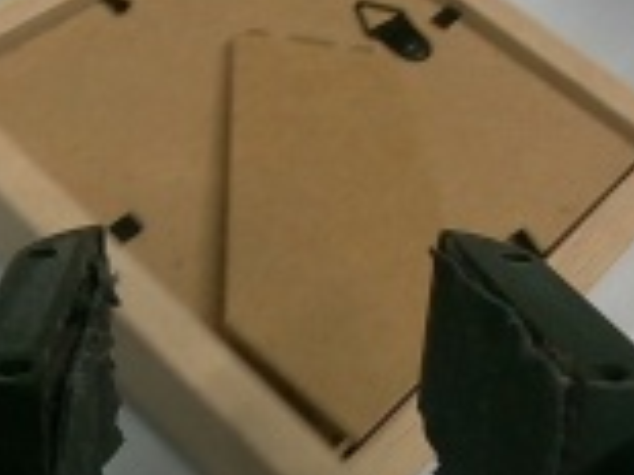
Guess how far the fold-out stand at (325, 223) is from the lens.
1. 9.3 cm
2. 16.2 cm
2. 16.2 cm
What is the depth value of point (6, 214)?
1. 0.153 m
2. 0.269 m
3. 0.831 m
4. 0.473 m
1. 0.153 m
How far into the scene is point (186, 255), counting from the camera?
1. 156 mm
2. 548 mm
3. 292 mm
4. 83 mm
1. 156 mm
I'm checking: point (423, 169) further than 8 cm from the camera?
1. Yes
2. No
1. Yes
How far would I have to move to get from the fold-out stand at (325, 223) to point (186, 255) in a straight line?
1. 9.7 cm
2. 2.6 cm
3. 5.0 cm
2. 2.6 cm
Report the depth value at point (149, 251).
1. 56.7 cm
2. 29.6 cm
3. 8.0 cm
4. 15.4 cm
4. 15.4 cm
